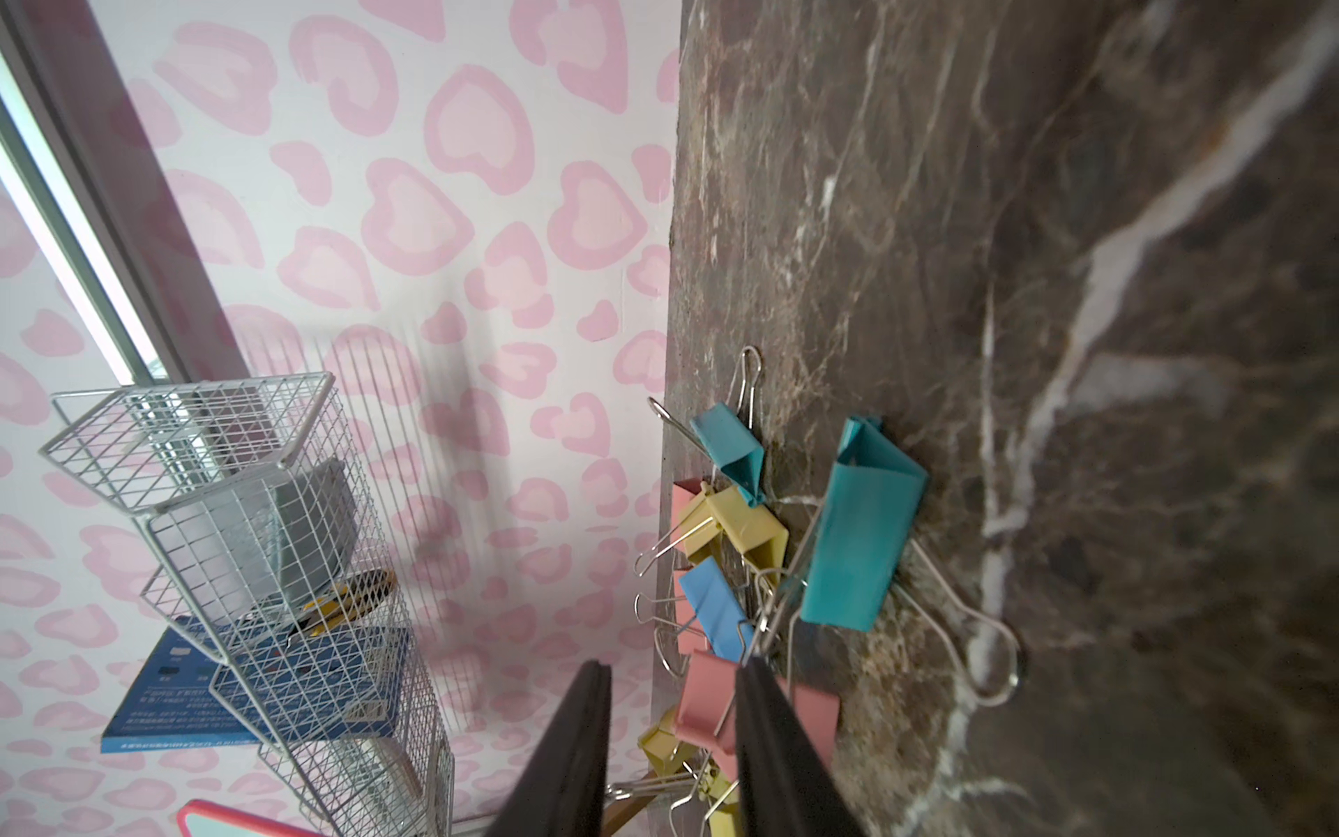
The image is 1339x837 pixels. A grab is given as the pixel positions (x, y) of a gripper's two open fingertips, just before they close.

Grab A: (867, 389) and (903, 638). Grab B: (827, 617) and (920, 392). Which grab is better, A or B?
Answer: B

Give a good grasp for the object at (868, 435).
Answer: [[828, 461], [949, 675]]

